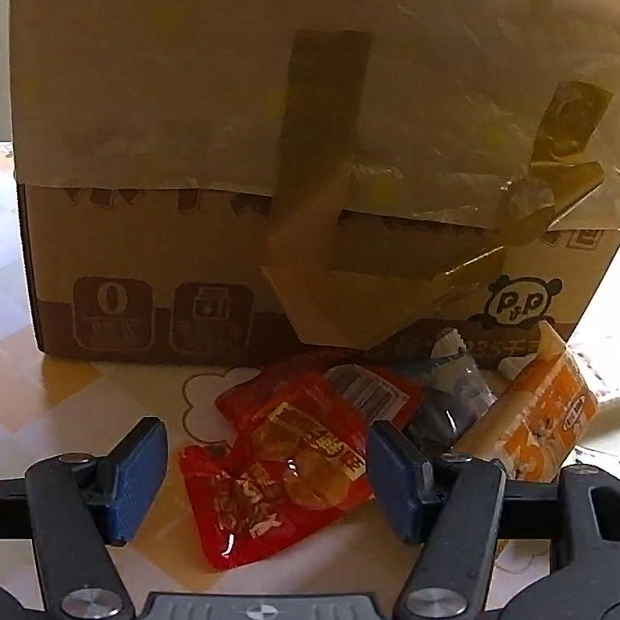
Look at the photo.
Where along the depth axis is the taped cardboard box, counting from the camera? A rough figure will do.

0.21 meters, roughly.

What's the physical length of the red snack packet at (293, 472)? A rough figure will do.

It's 0.08 meters long.

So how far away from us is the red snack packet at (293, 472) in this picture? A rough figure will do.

0.22 meters.

